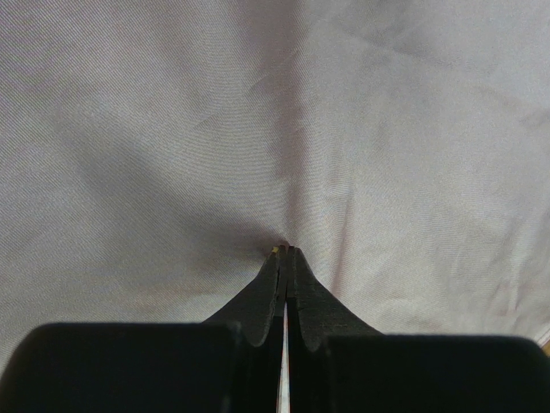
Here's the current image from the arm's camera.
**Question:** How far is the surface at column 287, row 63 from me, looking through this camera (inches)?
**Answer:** Around 5.2 inches.

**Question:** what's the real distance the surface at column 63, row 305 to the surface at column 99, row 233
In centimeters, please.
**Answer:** Around 2.8 centimeters.

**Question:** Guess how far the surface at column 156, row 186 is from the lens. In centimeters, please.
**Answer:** Around 12.7 centimeters.

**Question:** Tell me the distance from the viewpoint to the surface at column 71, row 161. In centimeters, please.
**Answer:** Around 11.5 centimeters.

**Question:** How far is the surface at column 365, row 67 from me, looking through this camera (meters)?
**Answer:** Around 0.143 meters.

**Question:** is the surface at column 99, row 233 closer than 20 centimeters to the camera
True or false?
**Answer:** True.

